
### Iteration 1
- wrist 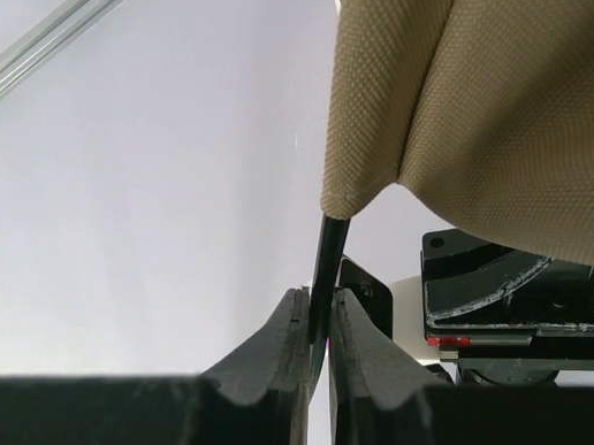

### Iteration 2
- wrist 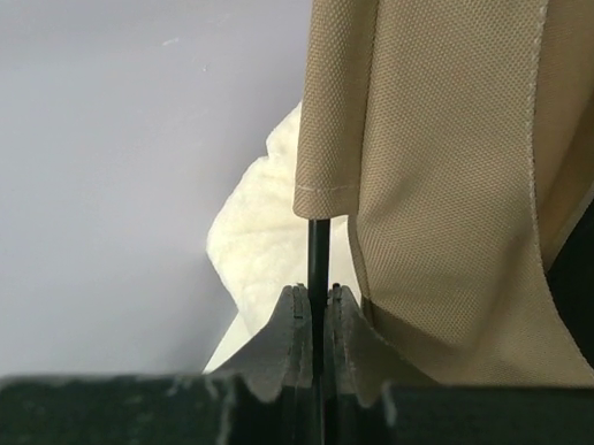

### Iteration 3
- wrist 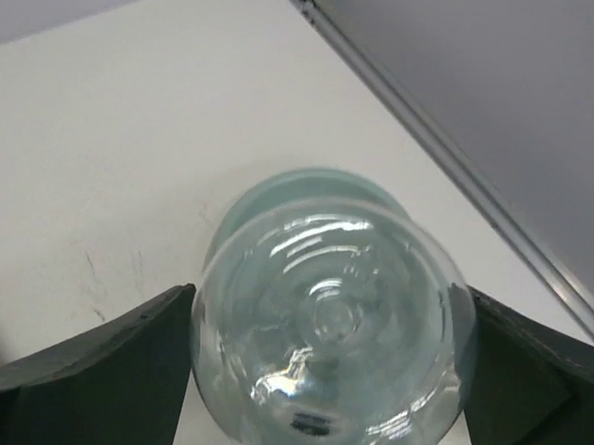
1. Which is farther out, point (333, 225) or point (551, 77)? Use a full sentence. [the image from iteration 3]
Checking point (333, 225) against point (551, 77), the farther from the camera turns out to be point (551, 77).
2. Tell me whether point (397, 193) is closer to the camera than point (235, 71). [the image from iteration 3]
yes
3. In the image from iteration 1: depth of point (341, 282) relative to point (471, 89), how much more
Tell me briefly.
Depth-wise, point (341, 282) exceeds point (471, 89) by 138mm.
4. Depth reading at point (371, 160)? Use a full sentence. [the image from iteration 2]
Judging by eye, point (371, 160) is 126mm from the camera.
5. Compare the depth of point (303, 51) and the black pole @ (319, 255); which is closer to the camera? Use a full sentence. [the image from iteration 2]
In the depth comparison of point (303, 51) and the black pole @ (319, 255), the closer one is the black pole @ (319, 255).
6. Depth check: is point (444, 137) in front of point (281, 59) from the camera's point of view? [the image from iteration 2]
yes
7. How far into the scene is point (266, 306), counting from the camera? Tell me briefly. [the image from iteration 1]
The camera sees point (266, 306) at a depth of 638mm.
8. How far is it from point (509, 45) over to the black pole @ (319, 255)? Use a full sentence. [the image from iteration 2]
The 3D distance between point (509, 45) and the black pole @ (319, 255) comes to 74mm.
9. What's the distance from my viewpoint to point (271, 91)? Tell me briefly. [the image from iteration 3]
The camera's distance to point (271, 91) comes out to 417mm.
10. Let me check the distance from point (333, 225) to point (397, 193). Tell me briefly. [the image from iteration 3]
The distance from point (333, 225) to point (397, 193) is 260mm.
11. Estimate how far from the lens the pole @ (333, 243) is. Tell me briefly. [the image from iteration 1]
The z-distance from the camera to the pole @ (333, 243) is 114mm.
